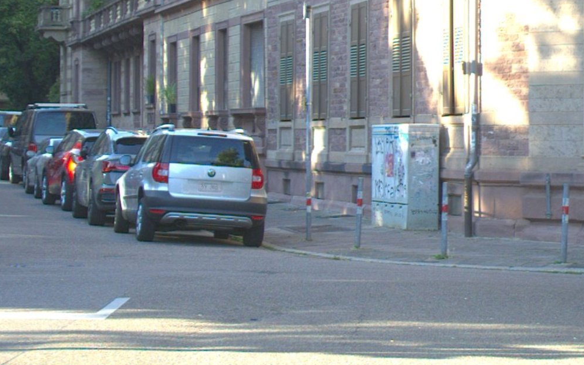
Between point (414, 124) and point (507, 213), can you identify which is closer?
point (507, 213)

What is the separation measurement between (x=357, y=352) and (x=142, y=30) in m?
50.7

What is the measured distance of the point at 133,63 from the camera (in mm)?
75095

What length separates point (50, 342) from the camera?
46.2ft

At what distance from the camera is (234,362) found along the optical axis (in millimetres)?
13068

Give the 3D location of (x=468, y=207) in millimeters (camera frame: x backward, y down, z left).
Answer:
(-30656, 376, -2687)

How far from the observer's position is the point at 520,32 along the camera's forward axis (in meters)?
28.7

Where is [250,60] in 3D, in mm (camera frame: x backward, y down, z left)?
(-46325, -2775, 959)

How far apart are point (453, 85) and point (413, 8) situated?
2.59 metres

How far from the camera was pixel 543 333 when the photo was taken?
15.2m

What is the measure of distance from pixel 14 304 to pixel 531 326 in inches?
179

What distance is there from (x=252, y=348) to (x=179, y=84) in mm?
42149

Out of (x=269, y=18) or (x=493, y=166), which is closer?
(x=493, y=166)

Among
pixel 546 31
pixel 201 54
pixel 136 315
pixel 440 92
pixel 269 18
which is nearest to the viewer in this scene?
pixel 136 315

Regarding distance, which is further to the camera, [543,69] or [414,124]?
[414,124]

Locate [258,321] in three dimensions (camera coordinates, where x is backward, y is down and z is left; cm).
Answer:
(-1594, 108, 26)

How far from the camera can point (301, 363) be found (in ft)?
42.7

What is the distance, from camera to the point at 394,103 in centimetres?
3452

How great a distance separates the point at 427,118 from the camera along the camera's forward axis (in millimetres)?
32350

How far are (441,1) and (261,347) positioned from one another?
18403mm

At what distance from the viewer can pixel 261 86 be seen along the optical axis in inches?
1787

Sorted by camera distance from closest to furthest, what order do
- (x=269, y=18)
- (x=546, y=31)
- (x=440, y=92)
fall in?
(x=546, y=31) → (x=440, y=92) → (x=269, y=18)

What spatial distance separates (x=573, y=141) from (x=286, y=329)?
13363 mm
